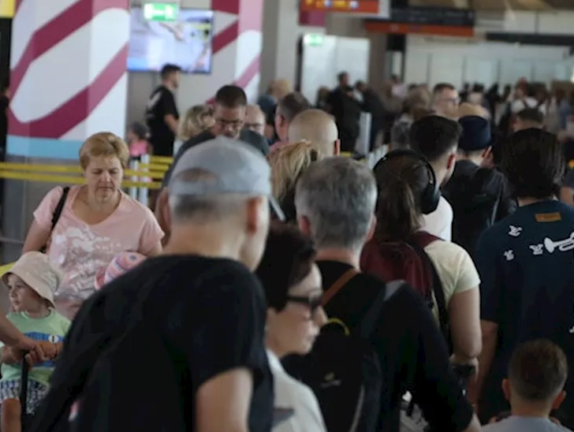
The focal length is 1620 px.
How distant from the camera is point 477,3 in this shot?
61.9 m

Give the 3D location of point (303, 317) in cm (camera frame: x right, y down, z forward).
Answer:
(4, 21, 344)

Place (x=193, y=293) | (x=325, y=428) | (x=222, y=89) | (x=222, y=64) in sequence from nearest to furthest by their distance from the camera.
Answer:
1. (x=193, y=293)
2. (x=325, y=428)
3. (x=222, y=89)
4. (x=222, y=64)

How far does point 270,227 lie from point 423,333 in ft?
2.02

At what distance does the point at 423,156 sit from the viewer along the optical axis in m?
6.72

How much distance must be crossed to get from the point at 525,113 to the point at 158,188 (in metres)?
3.04

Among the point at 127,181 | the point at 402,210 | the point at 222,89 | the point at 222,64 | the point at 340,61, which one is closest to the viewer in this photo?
the point at 402,210

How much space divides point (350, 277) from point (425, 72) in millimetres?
62676

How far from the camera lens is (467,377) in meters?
5.41

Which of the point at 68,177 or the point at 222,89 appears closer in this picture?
the point at 222,89

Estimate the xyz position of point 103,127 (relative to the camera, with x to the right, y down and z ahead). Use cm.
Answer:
(-169, -82, 1508)

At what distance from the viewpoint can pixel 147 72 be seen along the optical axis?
26.6 meters

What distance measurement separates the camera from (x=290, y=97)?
33.1ft

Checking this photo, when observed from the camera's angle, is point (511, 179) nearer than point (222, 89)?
Yes

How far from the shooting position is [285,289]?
11.3 ft

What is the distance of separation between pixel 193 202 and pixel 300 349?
501mm

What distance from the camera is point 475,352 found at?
5212 mm

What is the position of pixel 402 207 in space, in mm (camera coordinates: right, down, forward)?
(364, -26, 5110)

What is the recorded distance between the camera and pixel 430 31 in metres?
52.6

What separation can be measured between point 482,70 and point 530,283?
6116 cm

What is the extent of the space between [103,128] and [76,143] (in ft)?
0.95

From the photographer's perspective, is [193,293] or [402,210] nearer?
[193,293]

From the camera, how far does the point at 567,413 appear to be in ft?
18.4
